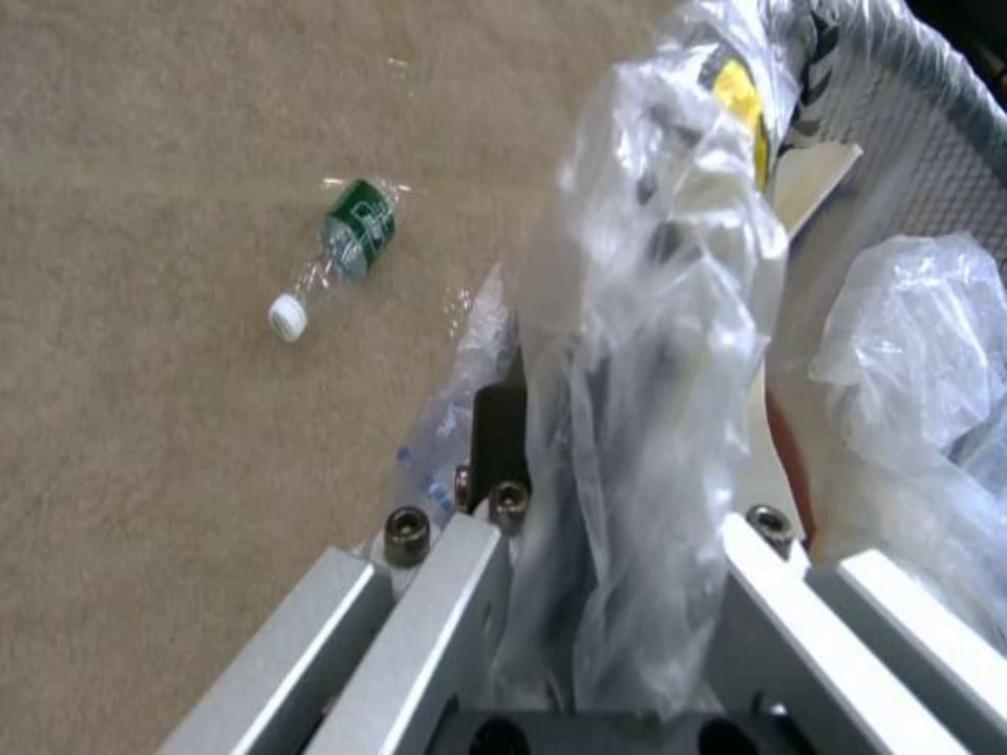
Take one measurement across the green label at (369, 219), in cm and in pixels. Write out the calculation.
Physical span ≈ 4.6 cm
Edges: (352, 232), (388, 205)
Apparent span = √((388 − 352)² + (232 − 205)²) = 45 px
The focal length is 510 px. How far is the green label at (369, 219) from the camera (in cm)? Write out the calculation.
Distance from the camera = focal length × physical span ÷ apparent span = 510 × 4.6 ÷ 45 = 52.1 cm
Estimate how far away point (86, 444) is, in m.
0.392
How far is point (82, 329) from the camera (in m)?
0.417
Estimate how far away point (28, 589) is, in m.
0.351
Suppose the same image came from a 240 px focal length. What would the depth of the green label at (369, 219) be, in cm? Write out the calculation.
Distance from the camera = focal length × physical span ÷ apparent span = 240 × 4.6 ÷ 45 = 24.5 cm
